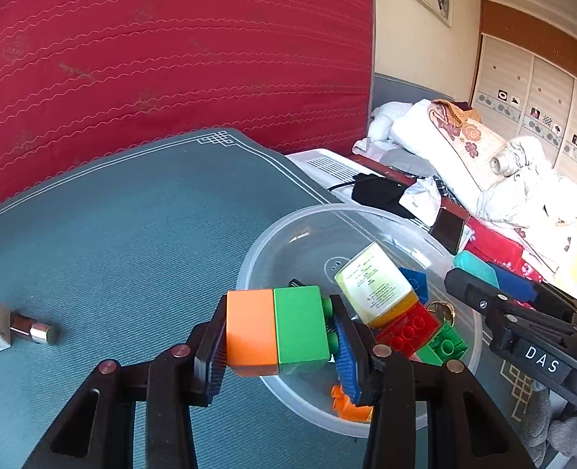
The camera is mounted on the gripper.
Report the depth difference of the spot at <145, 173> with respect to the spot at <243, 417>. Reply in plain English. The camera's distance to the spot at <145, 173> is greater than its distance to the spot at <243, 417> by 8.7 inches.
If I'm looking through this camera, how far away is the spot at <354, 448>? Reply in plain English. Relative to the camera, the spot at <354, 448> sits at a depth of 5.0 inches.
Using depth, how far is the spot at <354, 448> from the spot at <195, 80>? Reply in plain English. The 3D distance between the spot at <354, 448> and the spot at <195, 80> comes to 27.7 inches.
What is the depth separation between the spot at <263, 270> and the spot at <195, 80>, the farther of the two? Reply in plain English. Seen from the camera, the spot at <195, 80> lies further off than the spot at <263, 270> by about 11.6 inches.
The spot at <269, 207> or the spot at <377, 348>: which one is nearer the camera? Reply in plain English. Comparing the spot at <269, 207> and the spot at <377, 348>, the smaller distance from the camera belongs to the spot at <377, 348>.
